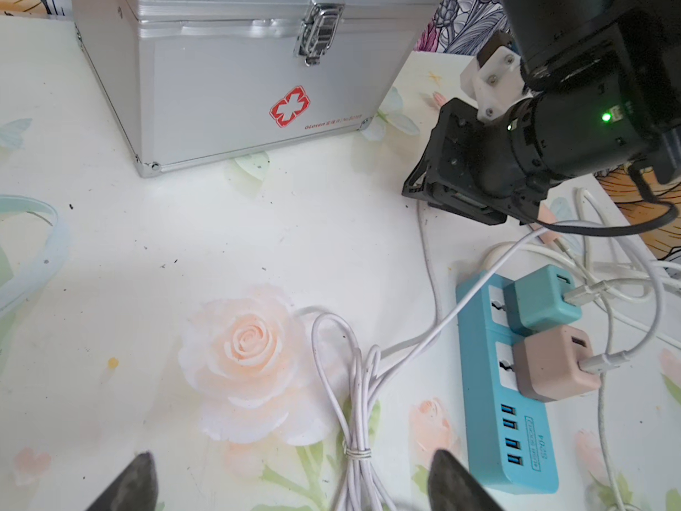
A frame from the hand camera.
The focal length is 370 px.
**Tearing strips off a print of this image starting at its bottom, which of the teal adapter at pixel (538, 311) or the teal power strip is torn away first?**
The teal power strip

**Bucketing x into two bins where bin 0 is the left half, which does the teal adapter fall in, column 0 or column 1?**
Column 1

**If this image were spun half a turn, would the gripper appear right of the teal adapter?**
Yes

